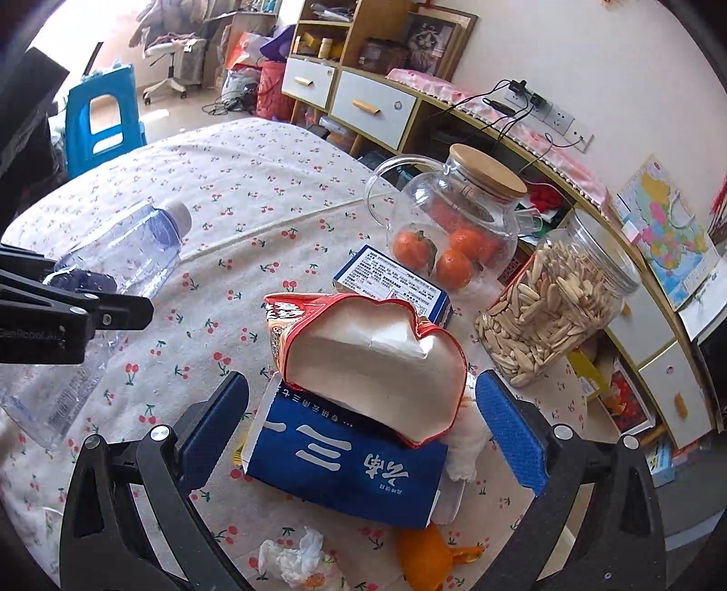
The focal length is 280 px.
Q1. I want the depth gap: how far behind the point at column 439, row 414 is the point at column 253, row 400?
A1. 44 mm.

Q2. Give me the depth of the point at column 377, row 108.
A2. 794 mm.

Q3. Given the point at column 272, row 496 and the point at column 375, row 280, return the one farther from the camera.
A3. The point at column 375, row 280.

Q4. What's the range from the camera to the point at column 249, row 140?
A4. 386 mm.

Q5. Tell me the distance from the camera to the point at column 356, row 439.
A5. 127 mm.

